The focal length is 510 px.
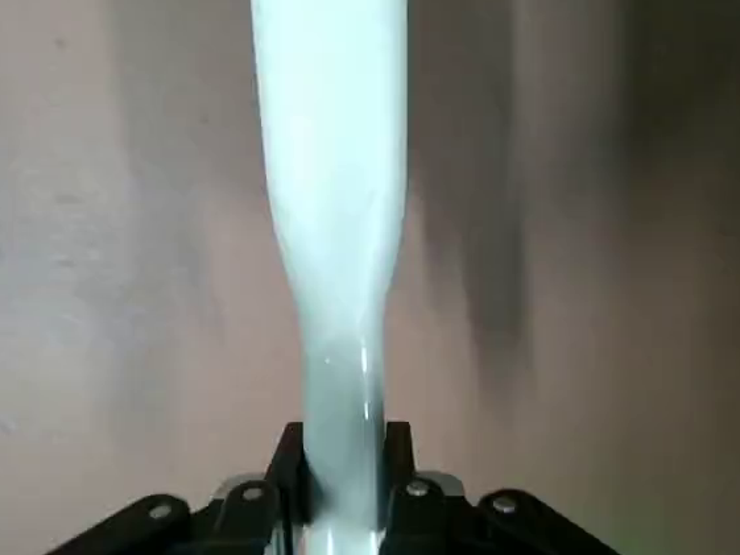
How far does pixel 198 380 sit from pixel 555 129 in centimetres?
20.6

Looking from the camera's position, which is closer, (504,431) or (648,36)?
(648,36)

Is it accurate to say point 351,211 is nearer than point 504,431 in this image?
Yes

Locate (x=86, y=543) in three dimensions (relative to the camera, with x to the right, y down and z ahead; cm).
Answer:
(-5.2, 4.9, 9.5)

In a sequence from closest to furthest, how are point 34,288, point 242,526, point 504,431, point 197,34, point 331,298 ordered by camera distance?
point 242,526 → point 331,298 → point 197,34 → point 34,288 → point 504,431

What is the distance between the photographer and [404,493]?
107 millimetres

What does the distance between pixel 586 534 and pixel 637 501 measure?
9.63 inches

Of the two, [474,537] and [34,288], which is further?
[34,288]

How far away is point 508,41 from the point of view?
211 millimetres

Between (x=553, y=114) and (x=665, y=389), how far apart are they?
160 mm

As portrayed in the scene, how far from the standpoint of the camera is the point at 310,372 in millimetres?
124

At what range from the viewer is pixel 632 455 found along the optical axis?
28.1cm

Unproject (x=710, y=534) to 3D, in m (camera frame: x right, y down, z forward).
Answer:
(0.203, 0.154, 0.302)

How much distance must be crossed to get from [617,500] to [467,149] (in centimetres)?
22.0

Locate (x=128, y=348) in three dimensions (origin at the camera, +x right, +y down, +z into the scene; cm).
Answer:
(-11.6, 3.4, 24.7)

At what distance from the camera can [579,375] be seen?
0.863 ft

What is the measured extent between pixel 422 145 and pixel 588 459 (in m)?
0.195

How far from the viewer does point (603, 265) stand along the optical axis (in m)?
0.245

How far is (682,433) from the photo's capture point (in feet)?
0.914

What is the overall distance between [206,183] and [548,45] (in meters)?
0.159

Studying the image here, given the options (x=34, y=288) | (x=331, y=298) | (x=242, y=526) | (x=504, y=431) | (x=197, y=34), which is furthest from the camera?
(x=504, y=431)

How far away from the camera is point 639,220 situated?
23.9 cm

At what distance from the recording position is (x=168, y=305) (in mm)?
242
